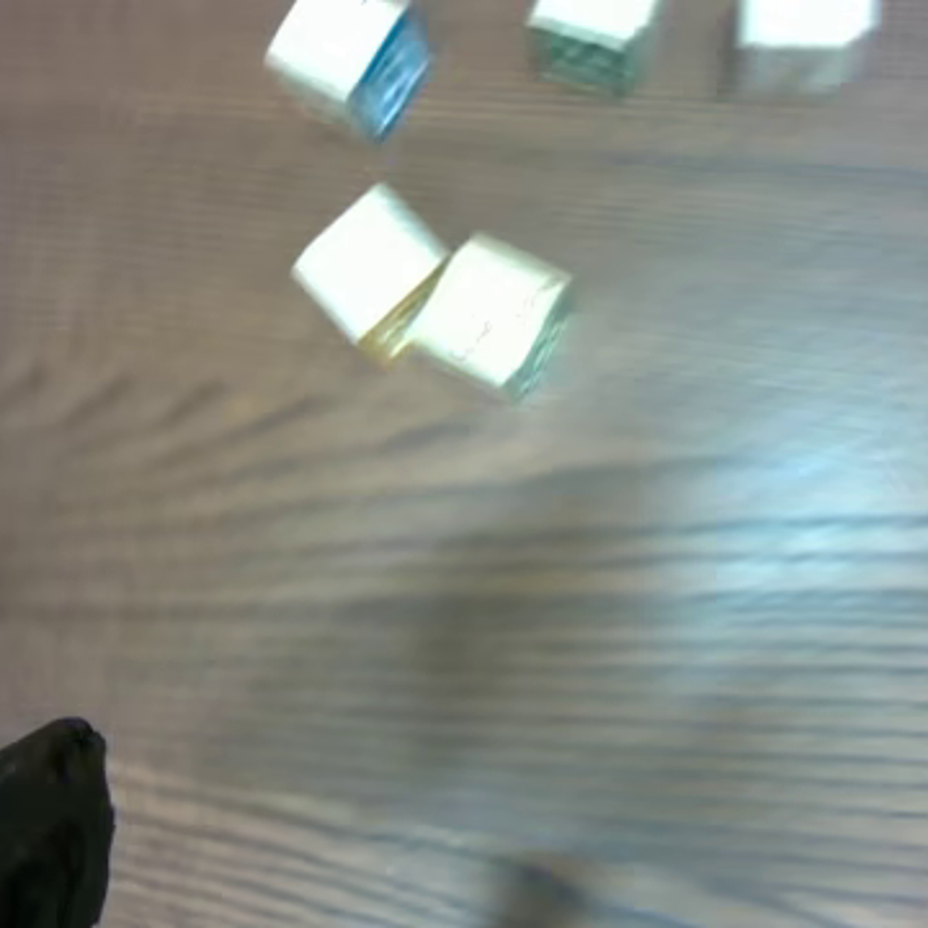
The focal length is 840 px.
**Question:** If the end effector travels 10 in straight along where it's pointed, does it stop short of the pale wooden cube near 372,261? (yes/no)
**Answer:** No.

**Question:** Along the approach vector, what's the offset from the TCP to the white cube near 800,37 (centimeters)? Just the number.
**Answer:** 17.8

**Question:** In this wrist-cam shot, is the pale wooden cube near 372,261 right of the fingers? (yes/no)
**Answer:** No.

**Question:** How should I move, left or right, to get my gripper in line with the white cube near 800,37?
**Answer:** right

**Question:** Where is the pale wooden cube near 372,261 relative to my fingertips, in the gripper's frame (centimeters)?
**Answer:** 4.8 to the left, 2.6 up, 15.7 forward

